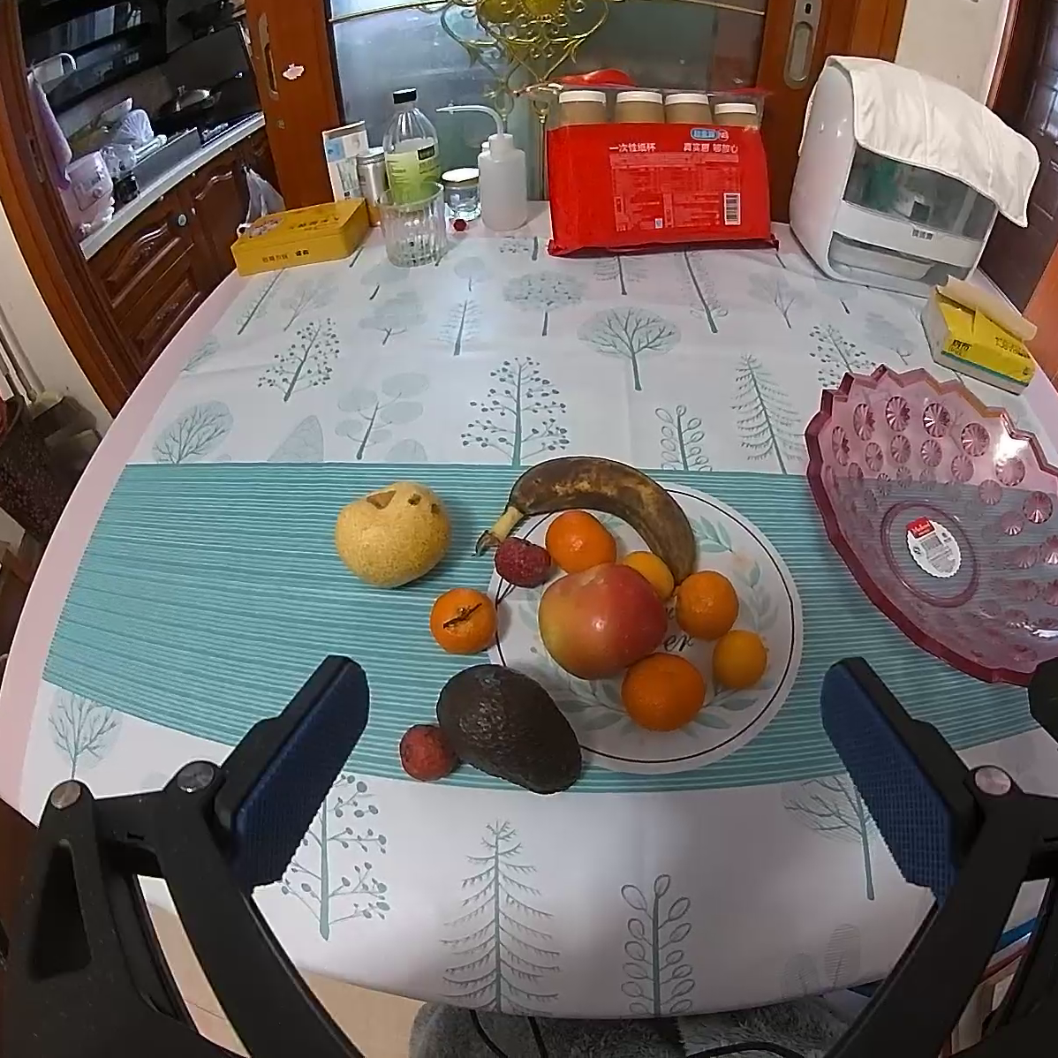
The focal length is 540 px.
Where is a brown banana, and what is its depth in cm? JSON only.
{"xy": [619, 498], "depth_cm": 36.0}
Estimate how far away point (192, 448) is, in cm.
40.8
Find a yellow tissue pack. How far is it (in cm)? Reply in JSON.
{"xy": [977, 339], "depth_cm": 47.6}
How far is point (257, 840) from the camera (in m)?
0.061
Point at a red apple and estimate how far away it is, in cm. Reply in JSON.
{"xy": [601, 622], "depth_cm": 27.7}
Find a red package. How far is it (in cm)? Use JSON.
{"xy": [659, 185], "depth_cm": 54.0}
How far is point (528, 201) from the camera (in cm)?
69.6
